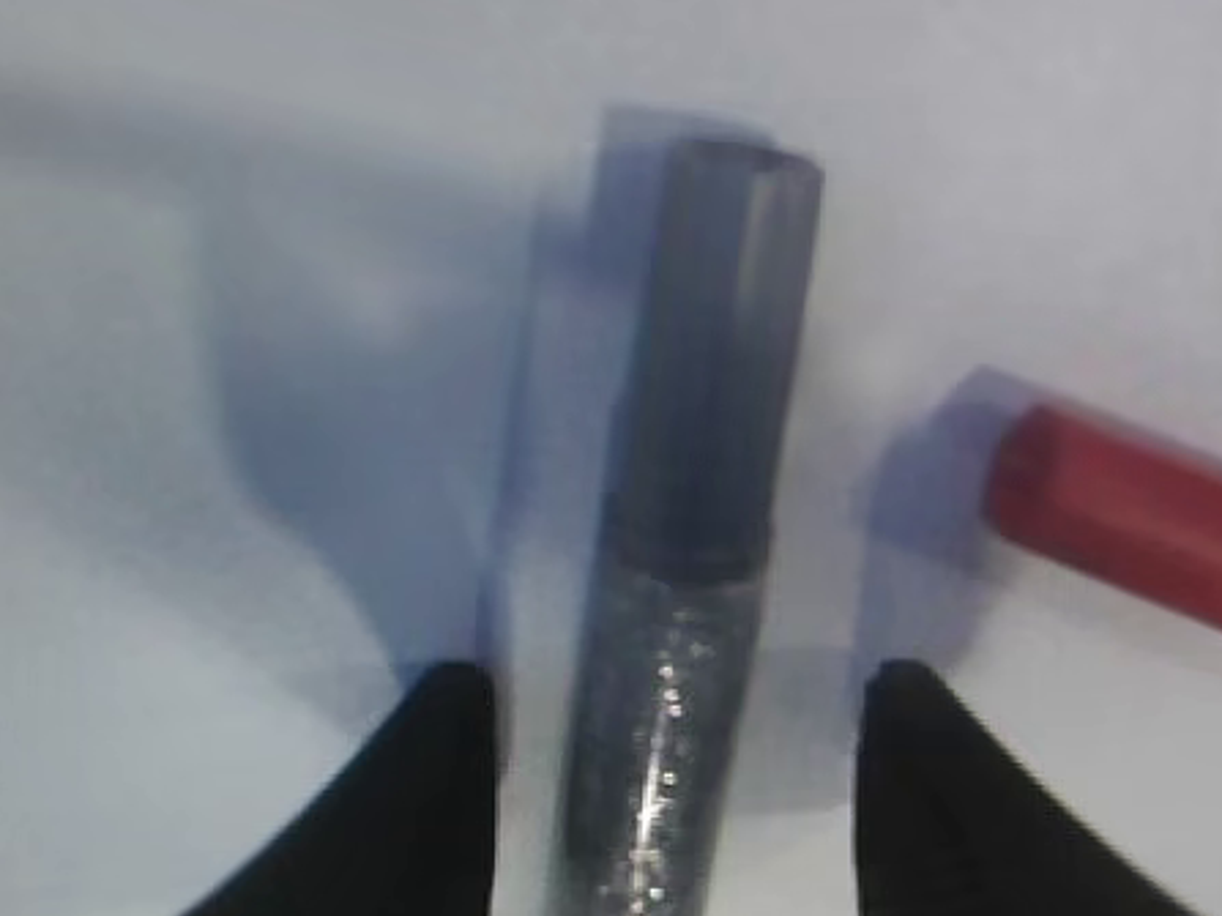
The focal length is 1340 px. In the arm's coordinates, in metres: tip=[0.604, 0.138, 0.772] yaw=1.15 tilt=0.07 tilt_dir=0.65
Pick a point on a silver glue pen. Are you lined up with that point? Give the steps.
Silver glue pen: at (665, 693)
Where the gripper would land: (677, 758)
Gap right in the picture ~ -0.002 m
Gap up in the picture ~ 0.012 m
Picture right, in the arm's axes = (cos(yaw), sin(yaw)) = (cos(1.15), sin(1.15)) = (0.408, 0.913)
Picture up, in the arm's axes = (-sin(yaw), cos(yaw)) = (-0.913, 0.408)
Move = gap right * picture right + gap up * picture up = -0.002 * (0.408, 0.913) + 0.012 * (-0.913, 0.408) = (-0.012, 0.003) m
Target = tip + move = (0.604, 0.138) + (-0.012, 0.003) = (0.592, 0.141) m
Length of the move = sqrt((-0.012)**2 + 0.003**2) = 0.012 m
Lined up (within 0.02 m)? 0.012 < 0.02, so yes
